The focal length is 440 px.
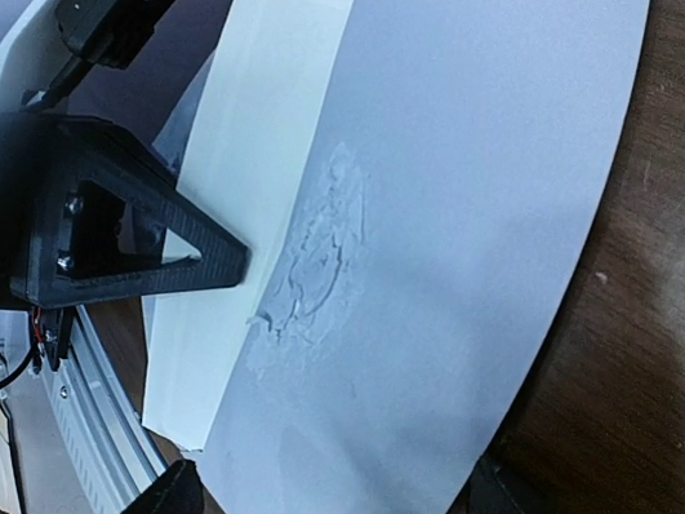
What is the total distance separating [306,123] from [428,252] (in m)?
0.061

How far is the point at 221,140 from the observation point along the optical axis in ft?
0.455

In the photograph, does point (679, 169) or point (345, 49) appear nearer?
point (679, 169)

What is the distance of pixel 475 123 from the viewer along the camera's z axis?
103mm

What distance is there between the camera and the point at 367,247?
0.394 ft

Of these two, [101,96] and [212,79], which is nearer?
[212,79]

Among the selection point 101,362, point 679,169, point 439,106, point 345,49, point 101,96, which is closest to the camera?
point 679,169

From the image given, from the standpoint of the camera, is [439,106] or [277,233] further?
[277,233]

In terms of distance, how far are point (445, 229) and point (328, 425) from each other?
66 mm

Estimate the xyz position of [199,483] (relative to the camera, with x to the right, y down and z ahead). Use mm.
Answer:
(-34, 54, 91)

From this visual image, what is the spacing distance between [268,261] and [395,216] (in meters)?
0.050

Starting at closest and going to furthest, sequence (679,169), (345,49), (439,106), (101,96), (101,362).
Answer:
(679,169), (439,106), (345,49), (101,362), (101,96)

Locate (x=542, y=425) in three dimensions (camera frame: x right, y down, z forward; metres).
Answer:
(0.045, 0.038, 0.087)

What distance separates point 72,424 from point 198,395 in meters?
0.204

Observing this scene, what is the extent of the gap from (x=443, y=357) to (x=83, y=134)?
12.6cm

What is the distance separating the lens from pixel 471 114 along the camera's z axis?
0.339ft

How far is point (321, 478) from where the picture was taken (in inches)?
4.79

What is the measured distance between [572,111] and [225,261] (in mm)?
112

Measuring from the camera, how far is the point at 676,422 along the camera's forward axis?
0.068 m

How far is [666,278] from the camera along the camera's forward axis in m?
0.074

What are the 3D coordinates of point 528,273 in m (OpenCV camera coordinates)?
(0.042, 0.004, 0.092)

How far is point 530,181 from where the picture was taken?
0.093m

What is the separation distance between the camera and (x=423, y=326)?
0.107 meters
